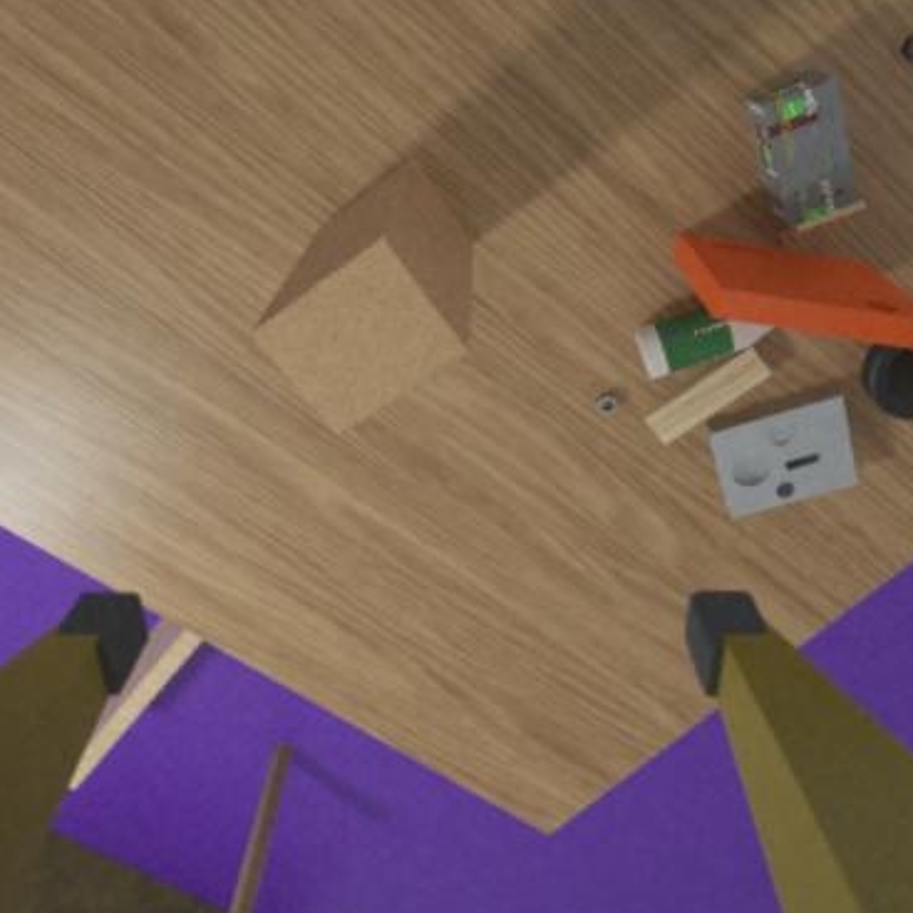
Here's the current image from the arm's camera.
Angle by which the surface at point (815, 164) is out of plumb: 90°
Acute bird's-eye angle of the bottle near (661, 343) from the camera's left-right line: 22°
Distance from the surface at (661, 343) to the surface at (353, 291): 12 in
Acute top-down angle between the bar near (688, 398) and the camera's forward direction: 47°
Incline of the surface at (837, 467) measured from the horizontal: 0°
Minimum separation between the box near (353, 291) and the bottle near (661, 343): 6 in
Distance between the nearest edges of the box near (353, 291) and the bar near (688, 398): 8 in
